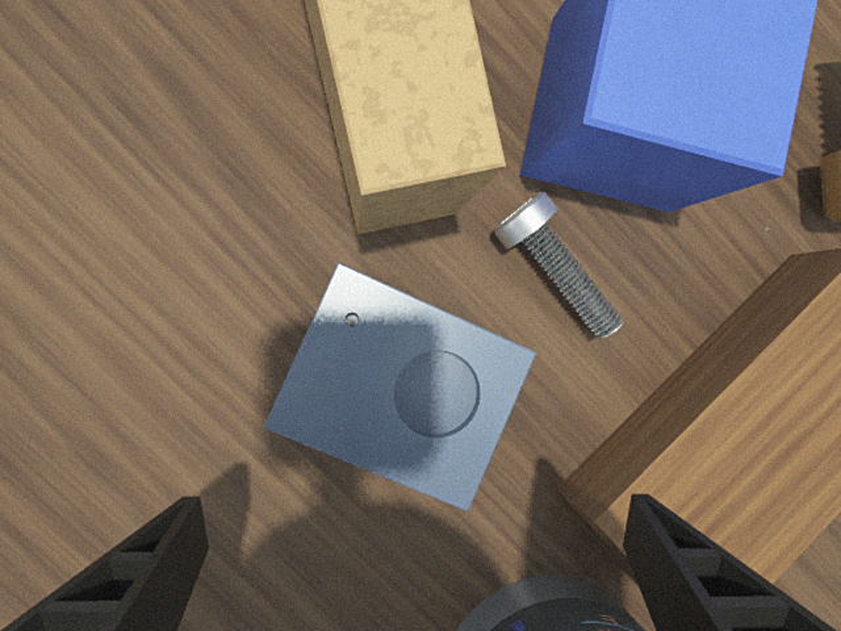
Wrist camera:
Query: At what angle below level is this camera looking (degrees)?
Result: 83
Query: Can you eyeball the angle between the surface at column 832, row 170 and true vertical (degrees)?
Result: 12
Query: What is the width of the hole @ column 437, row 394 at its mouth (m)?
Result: 0.025
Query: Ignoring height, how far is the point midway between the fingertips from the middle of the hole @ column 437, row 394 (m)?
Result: 0.023
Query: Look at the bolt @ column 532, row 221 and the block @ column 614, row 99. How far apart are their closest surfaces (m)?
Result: 0.006
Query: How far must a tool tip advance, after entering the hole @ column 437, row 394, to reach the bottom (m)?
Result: 0.005
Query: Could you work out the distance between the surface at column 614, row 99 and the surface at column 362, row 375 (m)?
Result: 0.094
